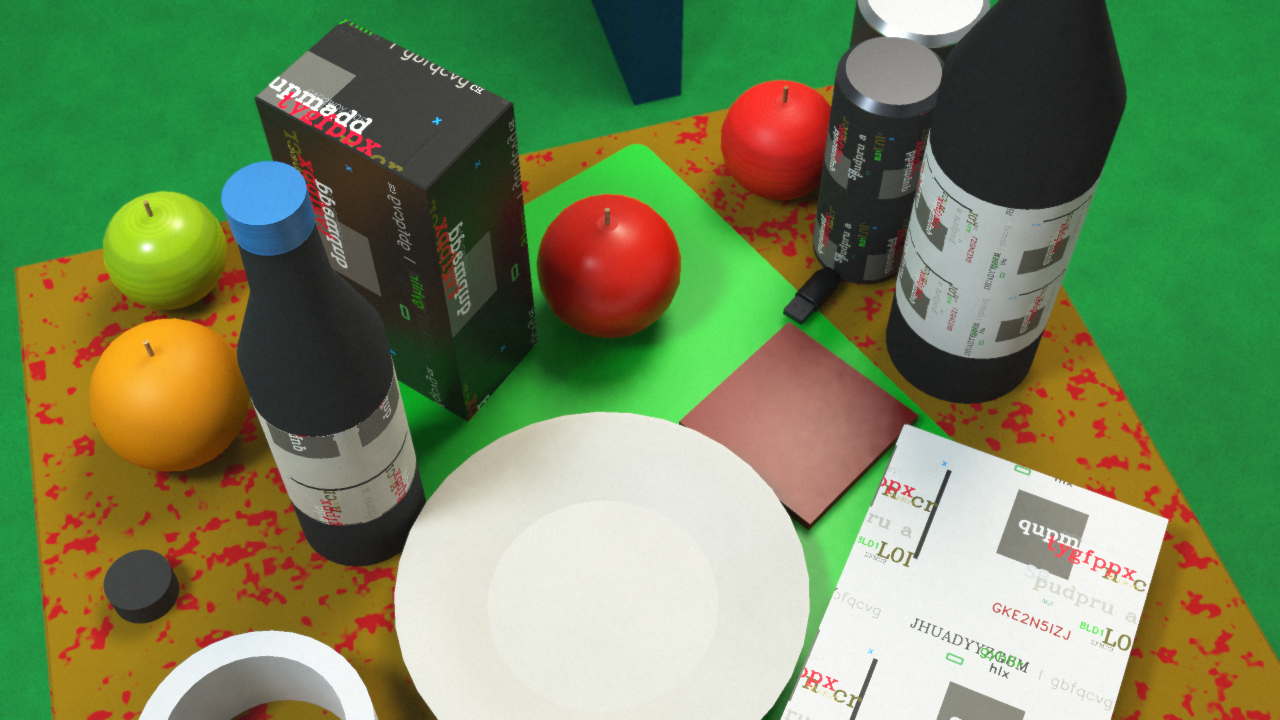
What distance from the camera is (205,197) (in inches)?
81.36

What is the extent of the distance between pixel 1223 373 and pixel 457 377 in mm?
1422

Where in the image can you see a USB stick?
(812, 295)

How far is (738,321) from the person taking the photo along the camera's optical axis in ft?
2.607

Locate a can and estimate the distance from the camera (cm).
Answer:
(874, 156), 72.5 cm

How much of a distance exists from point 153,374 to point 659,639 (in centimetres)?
26.1

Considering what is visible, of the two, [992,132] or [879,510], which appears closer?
[992,132]

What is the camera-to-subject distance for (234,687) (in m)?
0.656

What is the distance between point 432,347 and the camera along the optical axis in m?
0.721

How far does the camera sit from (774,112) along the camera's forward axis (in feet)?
2.628

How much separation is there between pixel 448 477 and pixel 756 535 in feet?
0.483

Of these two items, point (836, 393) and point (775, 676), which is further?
point (836, 393)

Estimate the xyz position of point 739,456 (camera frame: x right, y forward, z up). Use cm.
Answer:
(4.8, 74.0, -4.7)

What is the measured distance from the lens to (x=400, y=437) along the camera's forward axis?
2.173 ft

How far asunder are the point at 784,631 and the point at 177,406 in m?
0.294

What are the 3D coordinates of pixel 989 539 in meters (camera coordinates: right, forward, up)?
(0.160, 0.696, -0.082)

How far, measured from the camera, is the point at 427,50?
7.301 feet

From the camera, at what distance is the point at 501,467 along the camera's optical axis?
726 millimetres

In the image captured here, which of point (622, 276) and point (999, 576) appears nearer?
point (999, 576)
